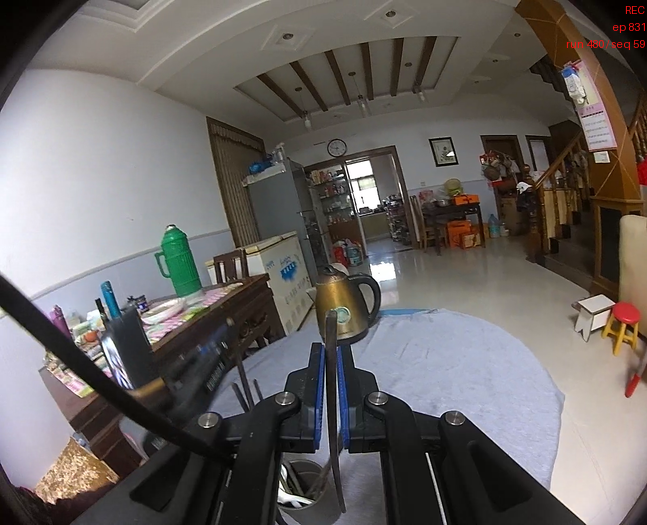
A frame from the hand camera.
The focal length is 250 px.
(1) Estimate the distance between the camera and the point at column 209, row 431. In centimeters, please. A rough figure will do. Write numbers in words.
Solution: six centimetres
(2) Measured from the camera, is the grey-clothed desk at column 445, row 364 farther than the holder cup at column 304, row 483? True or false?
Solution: true
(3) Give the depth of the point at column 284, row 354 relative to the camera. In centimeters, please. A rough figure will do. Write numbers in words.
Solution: seventy-seven centimetres
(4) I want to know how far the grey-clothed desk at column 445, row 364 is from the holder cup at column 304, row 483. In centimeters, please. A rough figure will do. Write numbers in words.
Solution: forty-two centimetres
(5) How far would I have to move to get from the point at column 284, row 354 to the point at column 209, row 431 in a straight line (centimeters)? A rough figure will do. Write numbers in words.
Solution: seventy-four centimetres
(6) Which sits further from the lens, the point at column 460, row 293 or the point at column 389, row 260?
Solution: the point at column 389, row 260
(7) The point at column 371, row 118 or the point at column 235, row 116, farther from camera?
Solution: the point at column 371, row 118
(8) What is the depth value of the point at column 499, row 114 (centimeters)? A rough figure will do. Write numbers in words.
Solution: three hundred twenty-one centimetres
